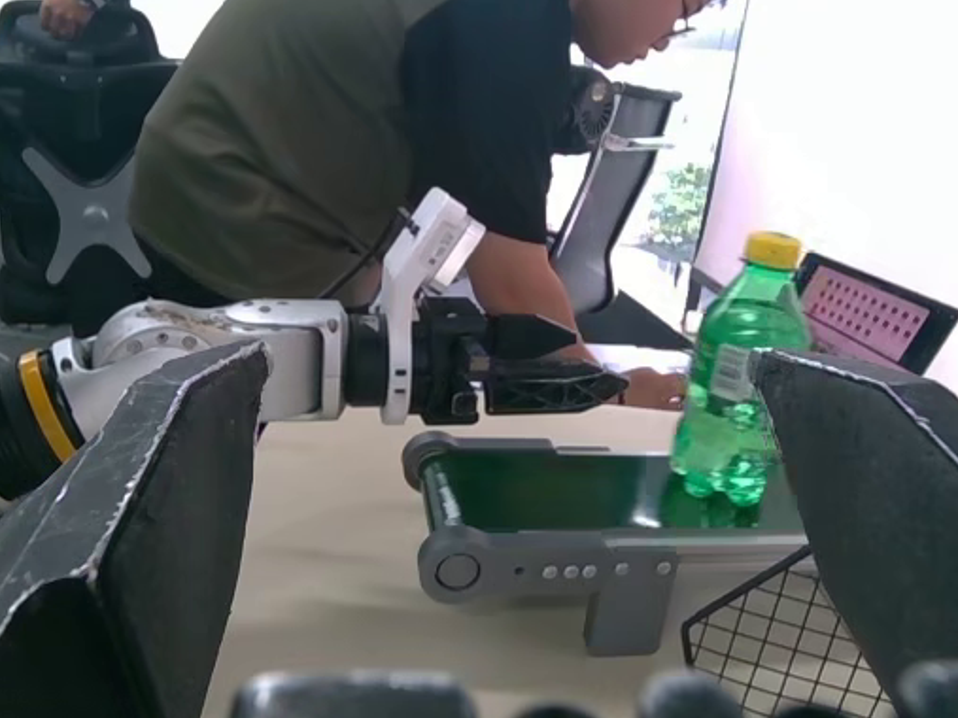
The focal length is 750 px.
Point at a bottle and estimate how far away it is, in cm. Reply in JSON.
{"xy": [726, 454], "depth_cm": 44.4}
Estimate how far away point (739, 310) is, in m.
0.429
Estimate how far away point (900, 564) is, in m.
0.073
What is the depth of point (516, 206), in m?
0.843
